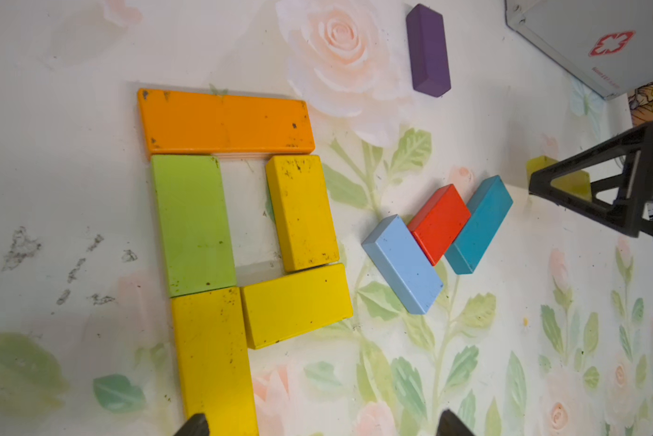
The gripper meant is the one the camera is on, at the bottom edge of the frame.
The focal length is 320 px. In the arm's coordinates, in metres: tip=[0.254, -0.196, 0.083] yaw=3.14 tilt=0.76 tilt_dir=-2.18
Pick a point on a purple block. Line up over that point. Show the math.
Purple block: at (428, 55)
Going straight down, the gripper lands at: (252, 376)
Error right in the picture ≈ 0.130 m
Error up in the picture ≈ 0.213 m
Picture right, in the arm's axes = (cos(yaw), sin(yaw)) = (cos(3.14), sin(3.14)) = (-1.000, 0.002)
Picture up, in the arm's axes = (-sin(yaw), cos(yaw)) = (-0.002, -1.000)
Move = error right × picture right + error up × picture up = 0.130 × (-1.000, 0.002) + 0.213 × (-0.002, -1.000) = (-0.130, -0.213) m
Goal = tip + move = (0.254, -0.196) + (-0.130, -0.213) = (0.124, -0.409) m
Distance to move = √((-0.130)² + (-0.213)²) = 0.250 m
Lined up before the move (within 0.02 m)? 0.250 ≥ 0.02, so no
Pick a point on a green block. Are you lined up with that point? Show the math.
Green block: at (187, 177)
Going straight down, the gripper lands at: (252, 376)
Error right in the picture ≈ -0.037 m
Error up in the picture ≈ 0.090 m
Picture right, in the arm's axes = (cos(yaw), sin(yaw)) = (cos(3.14), sin(3.14)) = (-1.000, 0.002)
Picture up, in the arm's axes = (-sin(yaw), cos(yaw)) = (-0.002, -1.000)
Move = error right × picture right + error up × picture up = -0.037 × (-1.000, 0.002) + 0.090 × (-0.002, -1.000) = (0.037, -0.090) m
Goal = tip + move = (0.254, -0.196) + (0.037, -0.090) = (0.291, -0.286) m
Distance to move = √(0.037² + (-0.090)²) = 0.097 m
Lined up (within 0.02 m)? 0.097 ≥ 0.02, so no
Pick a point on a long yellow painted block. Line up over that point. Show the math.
Long yellow painted block: at (306, 233)
Going straight down, the gripper lands at: (252, 376)
Error right in the picture ≈ 0.024 m
Error up in the picture ≈ 0.071 m
Picture right, in the arm's axes = (cos(yaw), sin(yaw)) = (cos(3.14), sin(3.14)) = (-1.000, 0.002)
Picture up, in the arm's axes = (-sin(yaw), cos(yaw)) = (-0.002, -1.000)
Move = error right × picture right + error up × picture up = 0.024 × (-1.000, 0.002) + 0.071 × (-0.002, -1.000) = (-0.024, -0.071) m
Goal = tip + move = (0.254, -0.196) + (-0.024, -0.071) = (0.230, -0.267) m
Distance to move = √((-0.024)² + (-0.071)²) = 0.075 m
Lined up before the move (within 0.02 m)? 0.075 ≥ 0.02, so no
